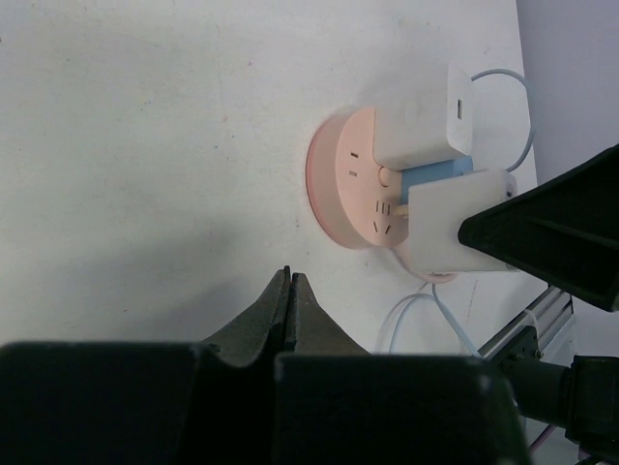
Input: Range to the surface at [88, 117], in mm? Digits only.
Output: 173
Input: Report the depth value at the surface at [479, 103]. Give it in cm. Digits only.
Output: 43.5
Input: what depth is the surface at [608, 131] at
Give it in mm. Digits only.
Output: 542
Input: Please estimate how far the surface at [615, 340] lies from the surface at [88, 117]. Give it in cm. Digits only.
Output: 76.0
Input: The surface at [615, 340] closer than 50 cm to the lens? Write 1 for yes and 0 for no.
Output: 0
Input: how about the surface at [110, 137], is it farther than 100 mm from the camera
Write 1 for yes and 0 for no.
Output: 1
